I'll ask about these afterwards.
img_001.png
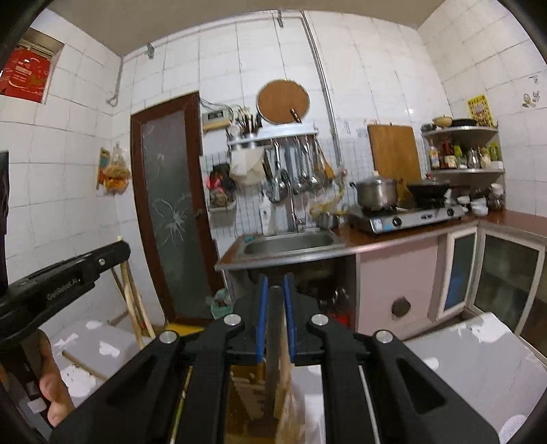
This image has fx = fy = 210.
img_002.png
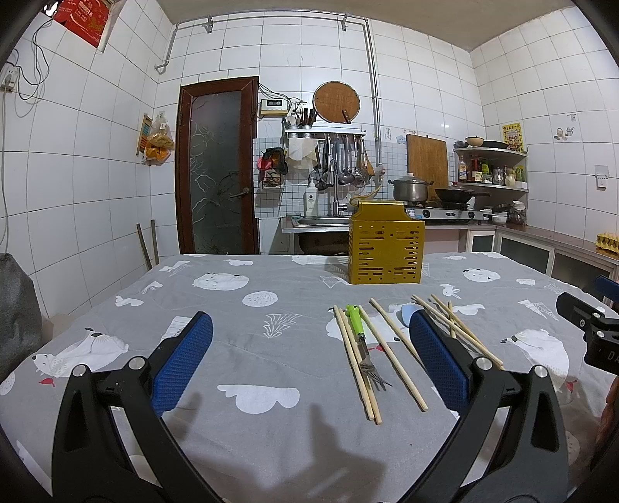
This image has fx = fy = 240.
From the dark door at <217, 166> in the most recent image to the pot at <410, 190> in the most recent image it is 1.4 m.
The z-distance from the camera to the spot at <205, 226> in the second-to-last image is 1.4 m.
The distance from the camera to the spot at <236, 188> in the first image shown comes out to 1.4 m.
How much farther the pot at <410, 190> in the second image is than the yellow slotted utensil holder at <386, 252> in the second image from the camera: 1.0 m.
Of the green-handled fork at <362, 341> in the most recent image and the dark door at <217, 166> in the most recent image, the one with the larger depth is the dark door.
